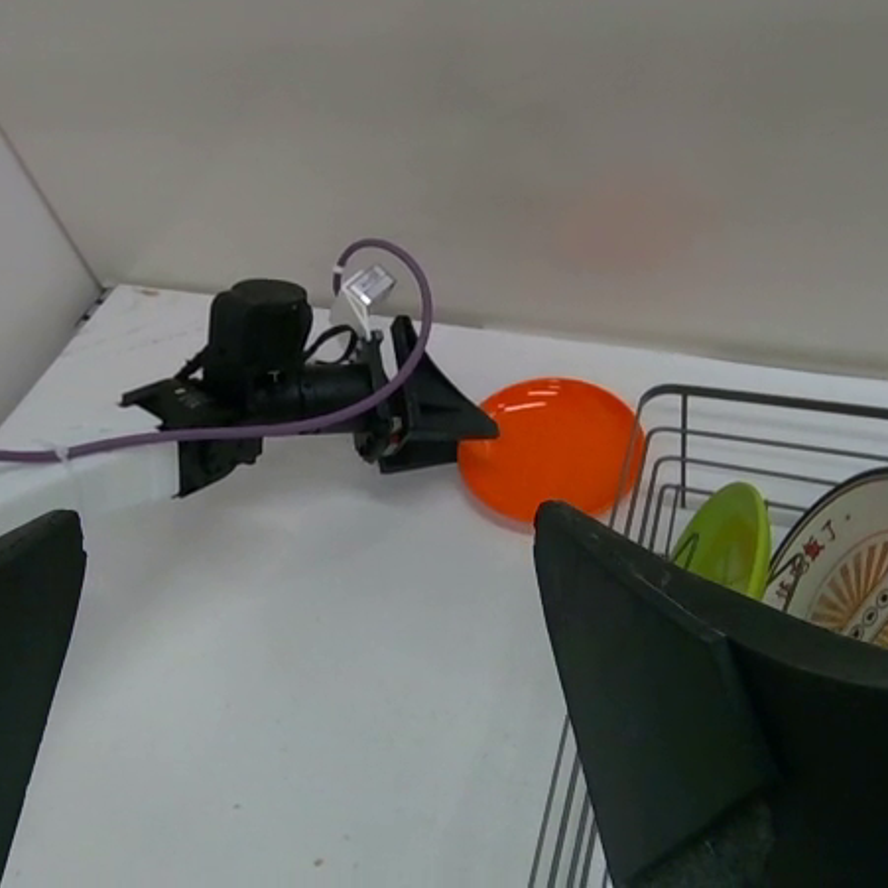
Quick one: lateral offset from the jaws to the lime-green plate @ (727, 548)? 23.8 centimeters to the right.
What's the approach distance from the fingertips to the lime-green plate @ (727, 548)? Approx. 15.4 centimeters.
